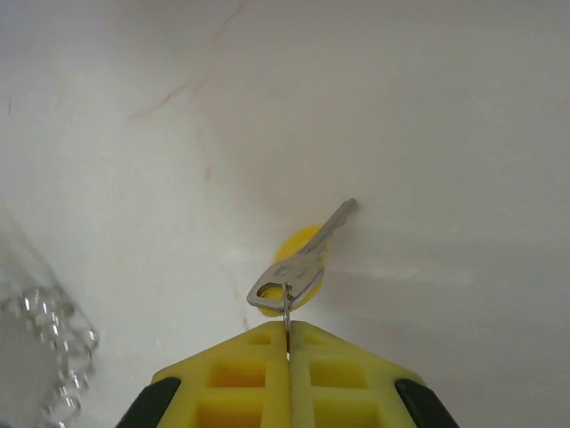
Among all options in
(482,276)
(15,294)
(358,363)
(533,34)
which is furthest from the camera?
(15,294)

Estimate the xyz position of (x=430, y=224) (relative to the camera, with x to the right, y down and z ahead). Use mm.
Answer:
(52, 4, 124)

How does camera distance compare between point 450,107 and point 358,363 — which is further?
point 450,107

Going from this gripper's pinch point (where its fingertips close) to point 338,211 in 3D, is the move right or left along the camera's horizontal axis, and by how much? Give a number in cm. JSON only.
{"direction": "right", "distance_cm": 2.0}

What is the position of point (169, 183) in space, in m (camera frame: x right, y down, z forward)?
(-0.051, -0.014, 0.158)

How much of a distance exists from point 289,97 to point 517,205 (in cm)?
8.5

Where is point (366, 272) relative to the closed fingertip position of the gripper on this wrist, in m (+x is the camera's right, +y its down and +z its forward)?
(0.031, -0.011, 0.044)

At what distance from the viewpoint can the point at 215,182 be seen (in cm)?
14.9

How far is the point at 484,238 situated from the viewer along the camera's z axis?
119mm

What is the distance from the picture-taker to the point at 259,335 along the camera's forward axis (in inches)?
3.23

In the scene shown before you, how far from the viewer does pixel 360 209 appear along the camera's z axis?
5.16 inches

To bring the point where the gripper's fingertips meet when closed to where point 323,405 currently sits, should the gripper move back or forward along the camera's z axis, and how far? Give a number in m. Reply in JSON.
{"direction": "back", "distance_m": 0.036}

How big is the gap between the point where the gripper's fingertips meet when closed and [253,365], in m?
0.024

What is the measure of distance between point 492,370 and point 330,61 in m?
0.129

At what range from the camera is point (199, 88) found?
13.9cm

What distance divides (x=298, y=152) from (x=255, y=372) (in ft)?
0.273

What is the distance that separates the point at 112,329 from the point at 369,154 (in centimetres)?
17.7

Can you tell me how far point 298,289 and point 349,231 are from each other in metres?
0.044

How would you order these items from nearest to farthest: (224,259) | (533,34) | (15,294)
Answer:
(533,34)
(224,259)
(15,294)

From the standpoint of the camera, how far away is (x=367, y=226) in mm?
132

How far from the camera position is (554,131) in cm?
10.3

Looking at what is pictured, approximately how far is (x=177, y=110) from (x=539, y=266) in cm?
14.6

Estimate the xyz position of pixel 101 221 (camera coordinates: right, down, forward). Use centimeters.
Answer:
(-9.4, 0.4, 18.0)

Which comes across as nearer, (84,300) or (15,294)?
(84,300)

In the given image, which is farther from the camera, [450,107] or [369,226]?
[369,226]

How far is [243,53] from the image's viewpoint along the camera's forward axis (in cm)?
12.8

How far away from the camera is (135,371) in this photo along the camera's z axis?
0.208 metres
